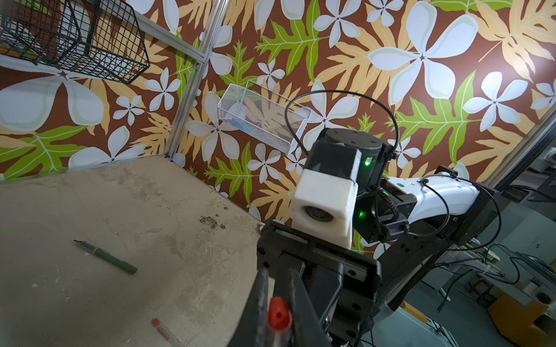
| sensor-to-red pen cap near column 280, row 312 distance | 7 cm |
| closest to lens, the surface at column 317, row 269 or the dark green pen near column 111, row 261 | the surface at column 317, row 269 |
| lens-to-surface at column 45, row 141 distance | 44 cm |
